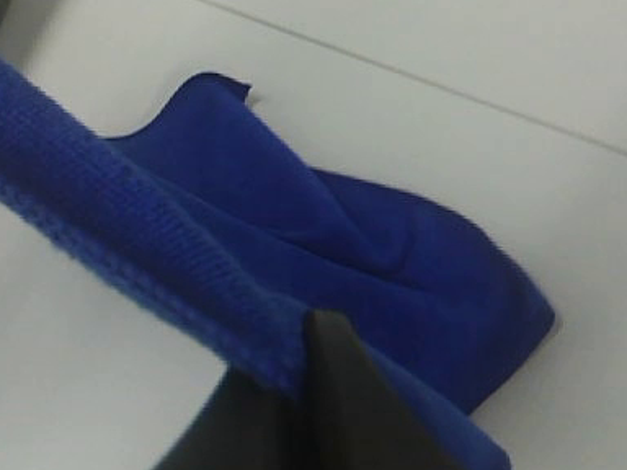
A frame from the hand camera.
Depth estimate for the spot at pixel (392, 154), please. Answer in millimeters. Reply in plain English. 601 mm or so.
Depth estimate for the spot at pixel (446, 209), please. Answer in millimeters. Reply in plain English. 574 mm or so.
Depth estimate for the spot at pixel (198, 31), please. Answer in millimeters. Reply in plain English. 660 mm or so.
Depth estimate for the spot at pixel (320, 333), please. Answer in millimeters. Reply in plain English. 110 mm or so.
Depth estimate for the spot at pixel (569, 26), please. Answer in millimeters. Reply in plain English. 620 mm or so.
